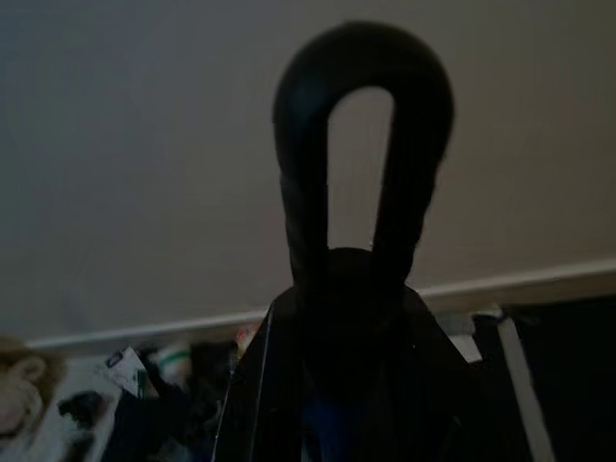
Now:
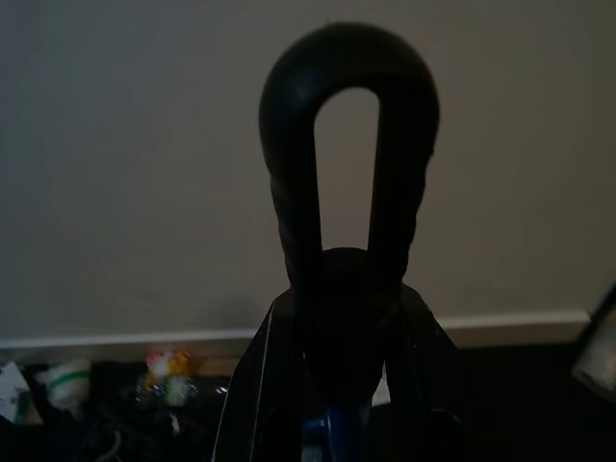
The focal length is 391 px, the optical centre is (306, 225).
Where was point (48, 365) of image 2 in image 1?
[157, 348]
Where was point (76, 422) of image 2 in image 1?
[184, 394]
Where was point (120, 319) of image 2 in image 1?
[211, 300]
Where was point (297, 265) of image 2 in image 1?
on the gripper
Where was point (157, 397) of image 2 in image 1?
hidden
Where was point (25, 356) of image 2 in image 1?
[139, 343]
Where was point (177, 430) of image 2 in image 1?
hidden
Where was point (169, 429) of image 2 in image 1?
hidden
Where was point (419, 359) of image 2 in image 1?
on the gripper
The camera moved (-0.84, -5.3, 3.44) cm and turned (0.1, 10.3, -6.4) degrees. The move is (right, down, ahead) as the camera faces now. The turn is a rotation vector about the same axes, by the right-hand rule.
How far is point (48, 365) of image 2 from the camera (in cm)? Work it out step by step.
Match in image 1: (157, 348)
Lens distortion: small
Without the rotation = (157, 348) rotated by (-0.1, -10.3, 6.4) degrees = (55, 337)
Parallax in y = 337 - 365 = -28 px
Pixels from centre = 337 - 225 = 112 px
Depth = (focal length * move down - pixels from centre * move ahead) / parallax = (391 * (-5.3) - 112 * 3.44) / (-28) = (-2072.3 - 385.28) / (-28) = -2457.58 / (-28) = 87.8 cm
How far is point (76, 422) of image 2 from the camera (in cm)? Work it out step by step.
Match in image 1: (184, 394)
Lens distortion: small
Without the rotation = (184, 394) rotated by (-0.1, -10.3, 6.4) degrees = (81, 389)
Parallax in y = 389 - 422 = -33 px
Pixels from centre = 389 - 225 = 164 px
Depth = (focal length * move down - pixels from centre * move ahead) / parallax = (391 * (-5.3) - 164 * 3.44) / (-33) = (-2072.3 - 564.16) / (-33) = -2636.46 / (-33) = 79.9 cm
